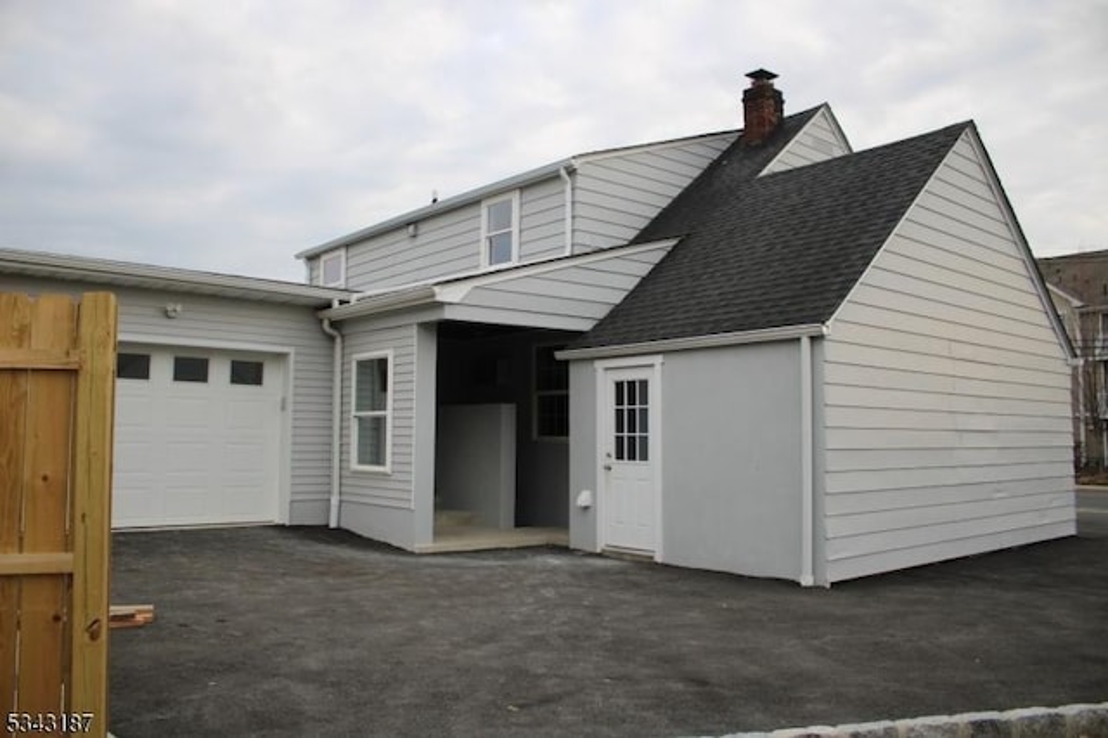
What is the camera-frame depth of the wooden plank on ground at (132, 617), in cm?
467.6
